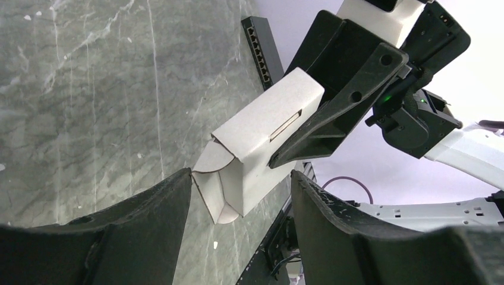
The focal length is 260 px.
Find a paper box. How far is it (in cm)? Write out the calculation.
Position in the image: (235, 177)
Edge pixels: (203, 198), (320, 86)
Span in pixels = sqrt((320 - 203)^2 + (198 - 86)^2) = 162 px
Actual span ≈ 11.2 cm
Distance from the camera = focal length * actual span / span in pixels = 260 * 11.2 / 162 = 18.0 cm
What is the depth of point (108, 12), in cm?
26.8
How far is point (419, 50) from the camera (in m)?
0.25
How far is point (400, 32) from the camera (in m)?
0.20
